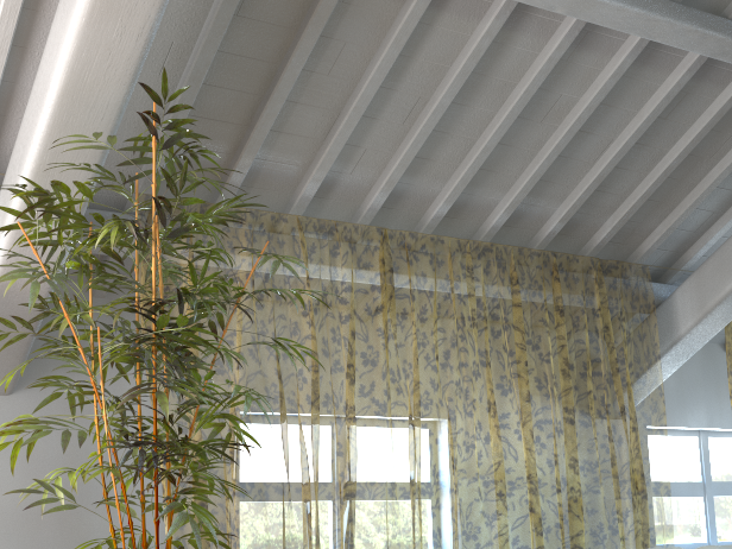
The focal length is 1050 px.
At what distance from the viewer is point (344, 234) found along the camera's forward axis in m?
11.0

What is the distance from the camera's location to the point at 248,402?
12.3 feet

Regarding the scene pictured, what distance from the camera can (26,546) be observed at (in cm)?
546

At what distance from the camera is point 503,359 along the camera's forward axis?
11251 millimetres

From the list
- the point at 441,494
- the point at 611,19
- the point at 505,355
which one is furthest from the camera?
the point at 441,494

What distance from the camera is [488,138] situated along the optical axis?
571cm

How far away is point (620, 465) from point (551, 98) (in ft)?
21.8

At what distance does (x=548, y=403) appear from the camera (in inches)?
447

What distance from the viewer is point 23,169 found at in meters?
4.41

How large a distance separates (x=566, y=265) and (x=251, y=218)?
342cm

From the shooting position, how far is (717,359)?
8.40 meters

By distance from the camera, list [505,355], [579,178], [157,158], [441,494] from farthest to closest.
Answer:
1. [441,494]
2. [505,355]
3. [579,178]
4. [157,158]

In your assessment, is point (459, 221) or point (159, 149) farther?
point (459, 221)

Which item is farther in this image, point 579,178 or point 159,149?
point 579,178

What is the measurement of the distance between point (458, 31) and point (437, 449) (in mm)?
6215

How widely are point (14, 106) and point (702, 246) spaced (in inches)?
178

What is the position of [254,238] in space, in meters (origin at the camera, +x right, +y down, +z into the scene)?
(-1.14, -0.37, 10.89)

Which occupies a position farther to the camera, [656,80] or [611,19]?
[656,80]

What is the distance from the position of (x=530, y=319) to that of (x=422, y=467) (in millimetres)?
1881

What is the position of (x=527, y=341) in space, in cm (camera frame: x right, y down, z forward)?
(178, 74, 1158)

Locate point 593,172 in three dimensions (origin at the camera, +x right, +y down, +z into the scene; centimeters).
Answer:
(134, -60, 622)

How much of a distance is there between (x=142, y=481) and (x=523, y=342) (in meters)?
12.2

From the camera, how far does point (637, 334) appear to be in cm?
1192
